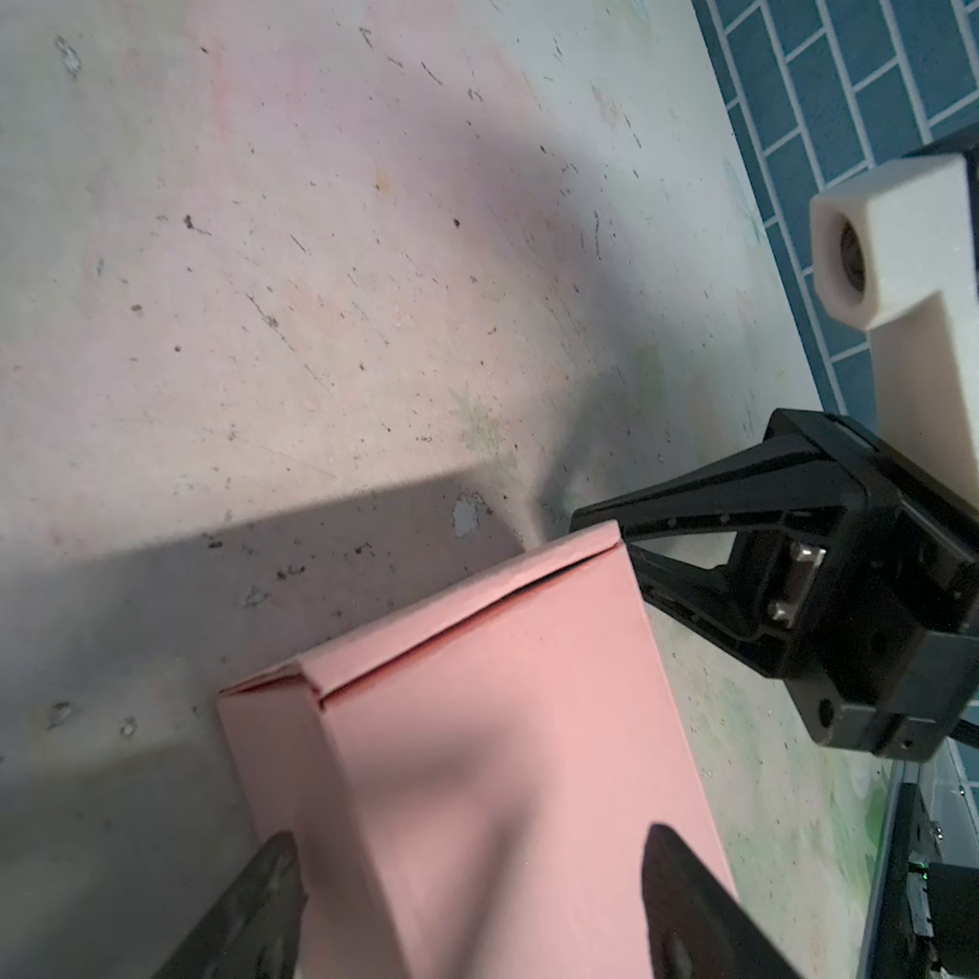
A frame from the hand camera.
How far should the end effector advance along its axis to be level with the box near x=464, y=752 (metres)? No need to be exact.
about 0.01 m
